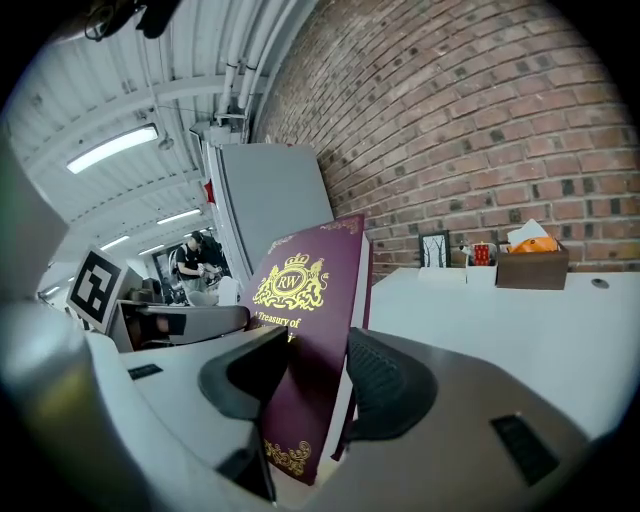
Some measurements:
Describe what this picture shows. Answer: A gripper with two black fingers holds a purple book with gold decoration above a pale work surface, in a room with a brick wall and people in the background.
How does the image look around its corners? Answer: The corners are dark, as in a fisheye view.
What's the depth to pixel (321,285) (centimetres)? Answer: 12.3
I need the actual distance from the point located at (299,300) to pixel (419,135), not the on-screen one. Use centimetres. Answer: 64.4
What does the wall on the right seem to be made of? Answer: Reddish-brown brick
From where this photo was taken, how far away is pixel (430,145) (centimetres)? Answer: 38.0
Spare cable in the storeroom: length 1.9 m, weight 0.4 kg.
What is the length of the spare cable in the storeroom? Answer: The spare cable is 1.9 m long.
Report the depth value at the point located at (299,300). Use centimetres. Answer: 12.5
